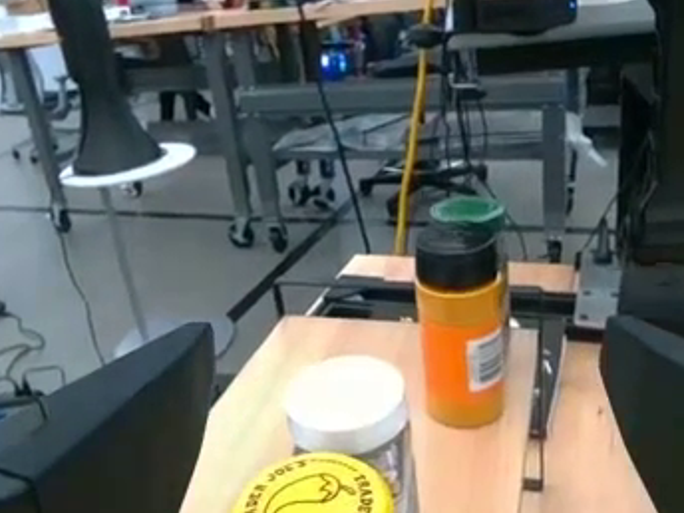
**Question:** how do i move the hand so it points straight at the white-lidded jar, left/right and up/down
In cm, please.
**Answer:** Depth aside, aligning with the white-lidded jar needs a move of 1.5 centimeters to the left and 8.1 centimeters down.

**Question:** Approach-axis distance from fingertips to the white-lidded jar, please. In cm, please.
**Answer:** The approach depth from the fingertips to the white-lidded jar is about 11.1 centimeters.

